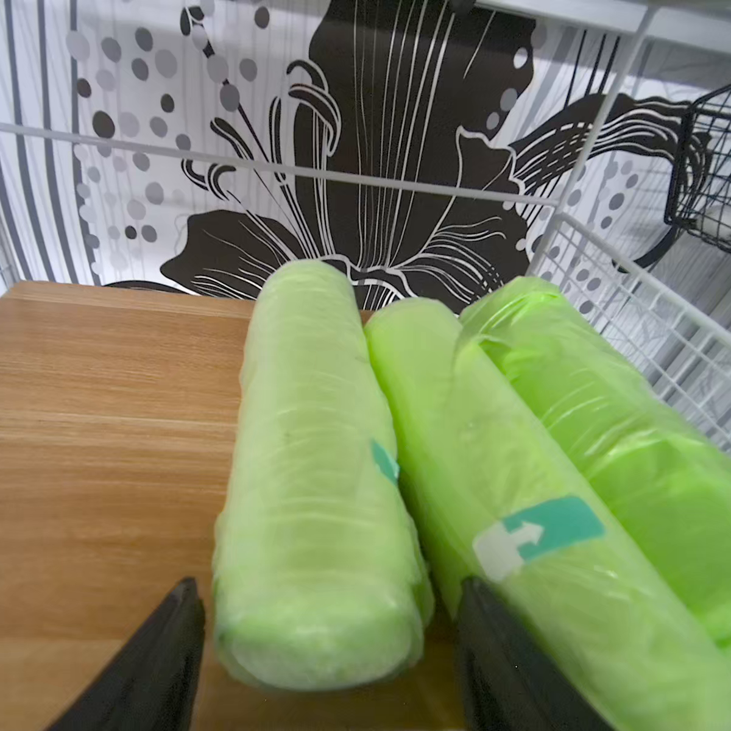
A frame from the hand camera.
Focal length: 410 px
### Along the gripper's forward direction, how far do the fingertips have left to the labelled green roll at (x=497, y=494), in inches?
approx. 0.4 inches

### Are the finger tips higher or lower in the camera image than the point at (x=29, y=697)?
higher

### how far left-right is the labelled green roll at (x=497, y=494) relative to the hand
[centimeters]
right 3.9 centimeters

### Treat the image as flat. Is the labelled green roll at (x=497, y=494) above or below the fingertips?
above

